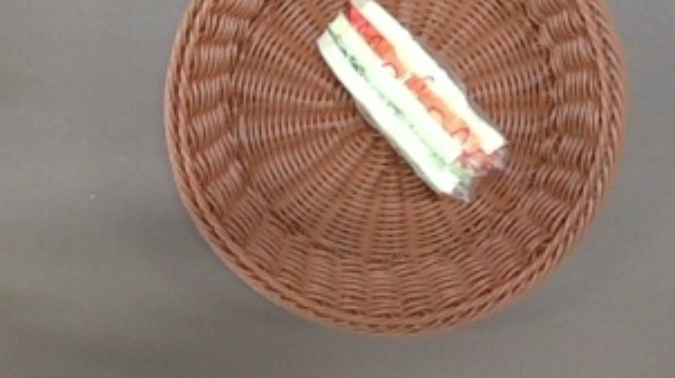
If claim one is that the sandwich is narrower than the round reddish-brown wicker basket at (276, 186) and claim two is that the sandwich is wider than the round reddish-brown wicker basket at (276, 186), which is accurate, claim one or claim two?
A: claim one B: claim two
A
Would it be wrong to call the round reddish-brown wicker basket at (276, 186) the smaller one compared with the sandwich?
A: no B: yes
B
